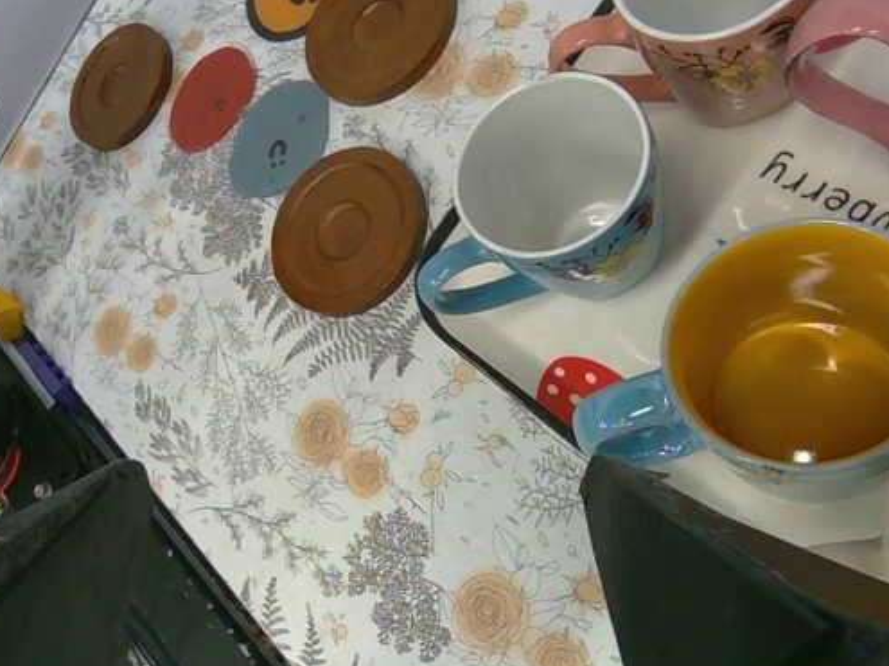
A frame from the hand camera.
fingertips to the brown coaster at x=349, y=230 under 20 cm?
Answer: no
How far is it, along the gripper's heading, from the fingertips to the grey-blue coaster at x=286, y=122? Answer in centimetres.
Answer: 40.5 cm
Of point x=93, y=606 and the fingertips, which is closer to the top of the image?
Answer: the fingertips
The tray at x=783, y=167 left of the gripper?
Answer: no
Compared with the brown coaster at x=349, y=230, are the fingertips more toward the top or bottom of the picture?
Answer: bottom
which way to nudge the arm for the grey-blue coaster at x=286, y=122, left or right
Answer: left
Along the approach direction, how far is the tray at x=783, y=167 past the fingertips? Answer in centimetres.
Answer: 23.2 cm
